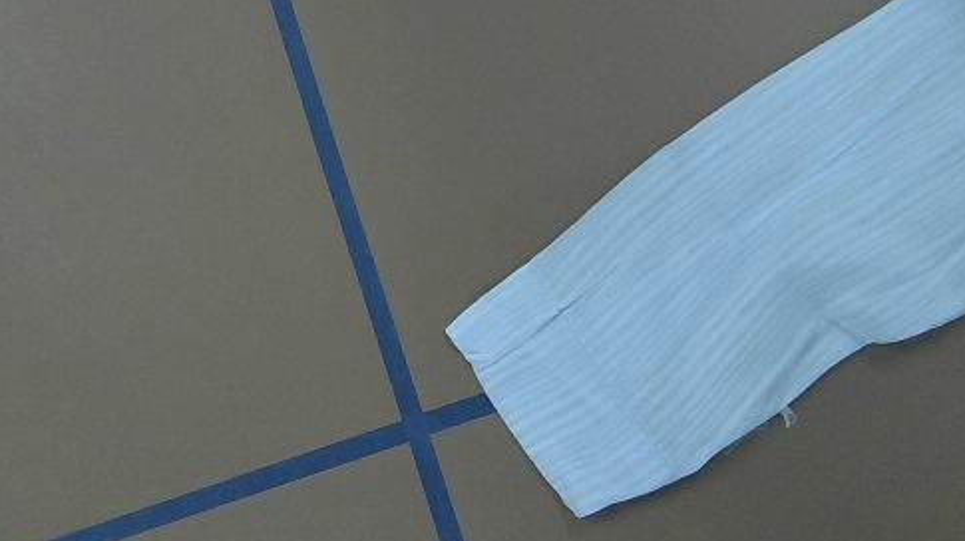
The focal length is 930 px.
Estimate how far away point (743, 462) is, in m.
0.393
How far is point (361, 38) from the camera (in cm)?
45.2
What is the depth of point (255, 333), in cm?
43.0
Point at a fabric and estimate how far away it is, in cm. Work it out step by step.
Location: (858, 201)
Edges: (740, 98), (917, 334)
Span in pixels = √((917 - 740)² + (334 - 98)²) = 295 px
Real span ≈ 12.4 cm
Distance = focal length × real span / span in pixels = 930 × 12.4 / 295 = 39.1 cm
